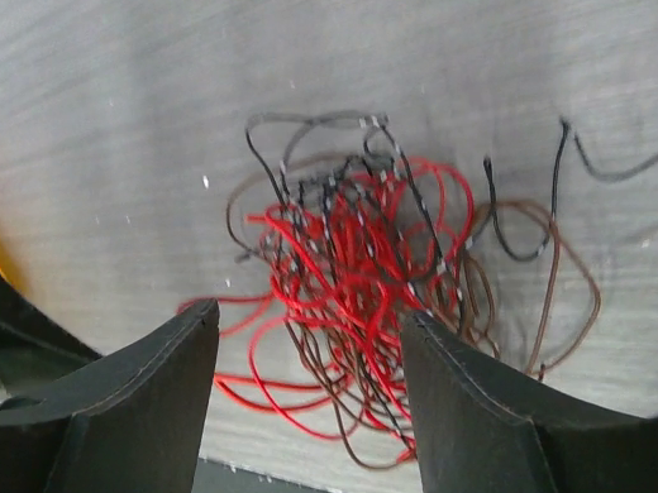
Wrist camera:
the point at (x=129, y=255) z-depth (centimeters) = 34.3
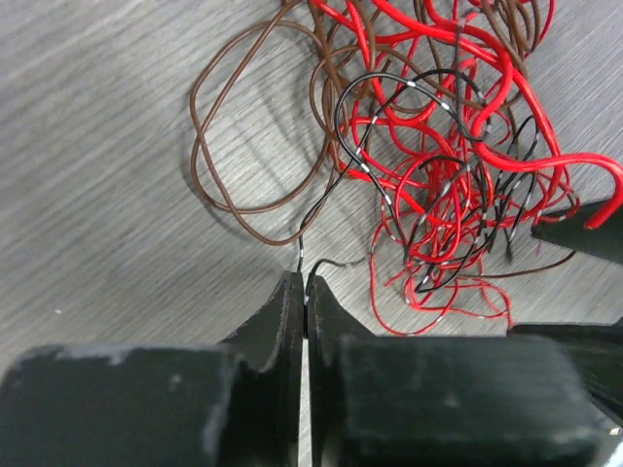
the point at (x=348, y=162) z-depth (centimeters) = 15.9
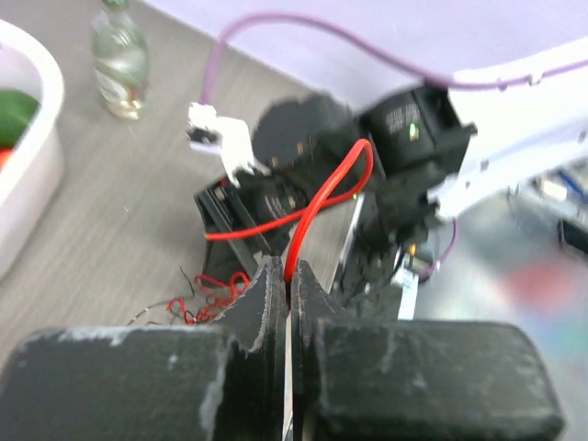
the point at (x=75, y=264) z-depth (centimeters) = 41.3
